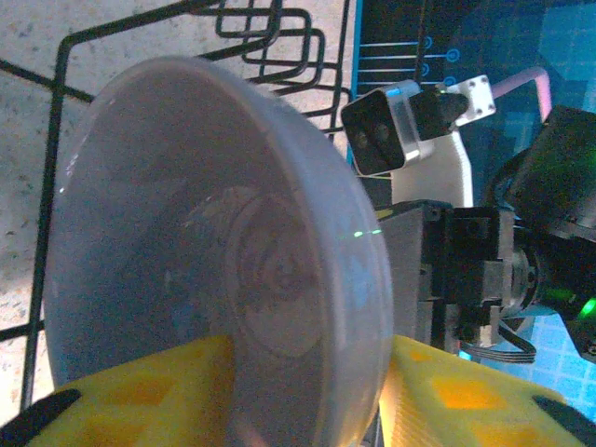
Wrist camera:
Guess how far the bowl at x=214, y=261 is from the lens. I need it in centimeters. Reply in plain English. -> 12.7 cm, roughly.
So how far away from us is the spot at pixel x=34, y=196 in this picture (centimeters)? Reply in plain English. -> Roughly 13.4 cm from the viewpoint.
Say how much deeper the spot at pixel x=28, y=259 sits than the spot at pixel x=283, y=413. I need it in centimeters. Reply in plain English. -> Around 2.4 cm deeper.
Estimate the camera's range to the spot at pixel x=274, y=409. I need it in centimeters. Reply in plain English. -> It's about 11.2 cm away.
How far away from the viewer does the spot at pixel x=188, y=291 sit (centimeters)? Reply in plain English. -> Somewhere near 13.3 cm.
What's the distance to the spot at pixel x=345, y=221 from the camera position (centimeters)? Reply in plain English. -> The spot at pixel x=345, y=221 sits about 6.4 cm away.
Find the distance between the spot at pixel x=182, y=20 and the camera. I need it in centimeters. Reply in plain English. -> The depth is 19.3 cm.
